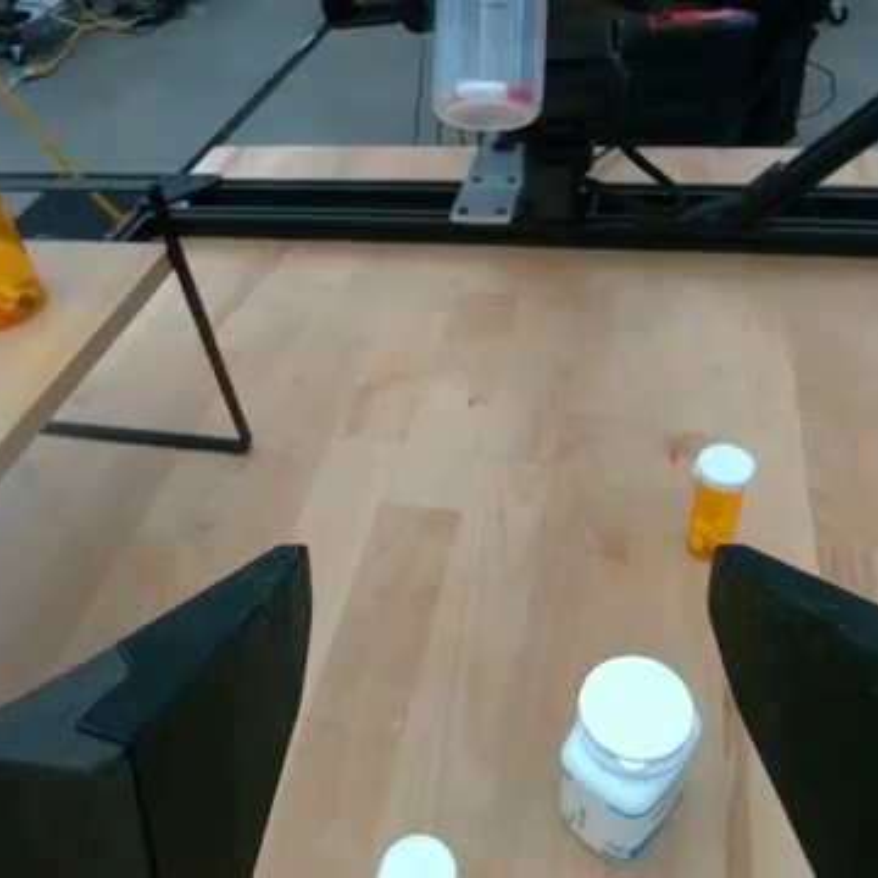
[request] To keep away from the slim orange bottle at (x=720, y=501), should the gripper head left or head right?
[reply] Left.
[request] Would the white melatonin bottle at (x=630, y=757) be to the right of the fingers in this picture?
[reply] Yep.
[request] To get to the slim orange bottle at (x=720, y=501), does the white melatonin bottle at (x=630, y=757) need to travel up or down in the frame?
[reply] Up.
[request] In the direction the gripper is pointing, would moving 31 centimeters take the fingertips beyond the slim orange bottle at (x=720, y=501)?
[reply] Yep.
